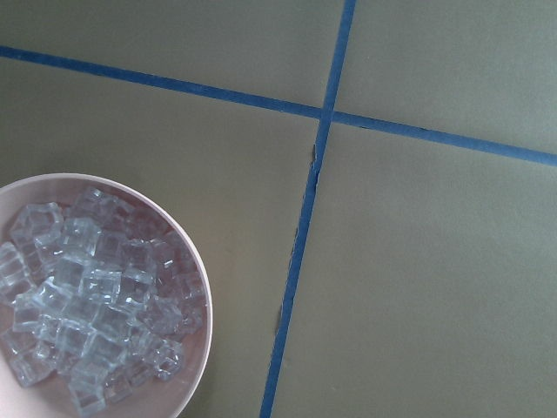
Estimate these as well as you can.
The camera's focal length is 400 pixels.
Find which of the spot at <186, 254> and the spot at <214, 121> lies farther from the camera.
The spot at <214, 121>.
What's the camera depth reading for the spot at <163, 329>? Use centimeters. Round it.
32 centimeters.
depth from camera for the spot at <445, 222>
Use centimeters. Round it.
37 centimeters.
